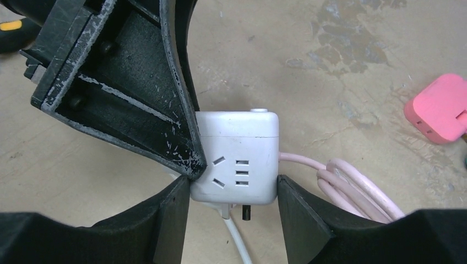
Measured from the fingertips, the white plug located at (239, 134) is 1 in away.
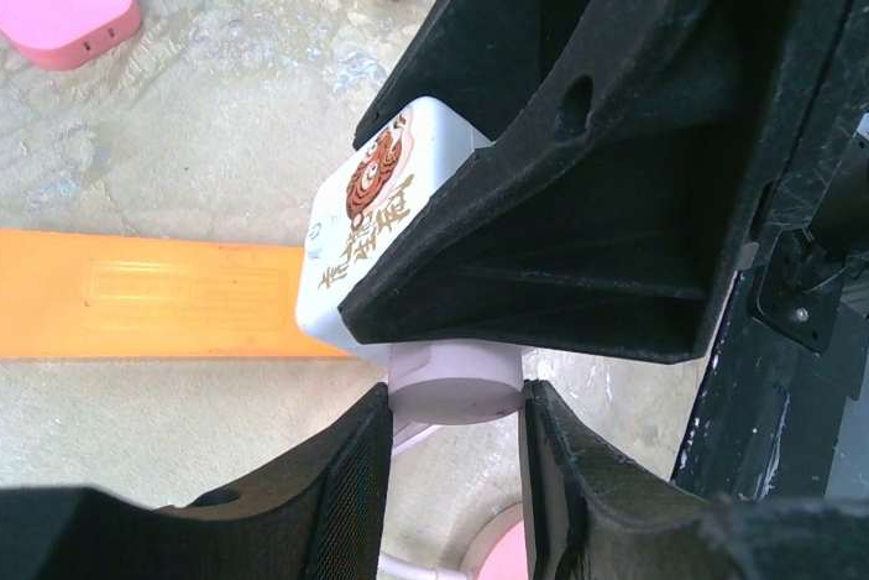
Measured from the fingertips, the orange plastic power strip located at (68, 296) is 7 in away.
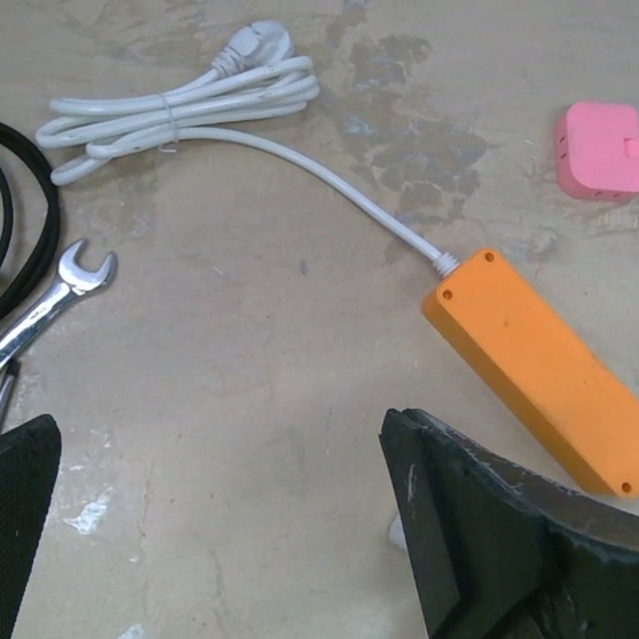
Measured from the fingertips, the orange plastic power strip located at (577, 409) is 10 in away.
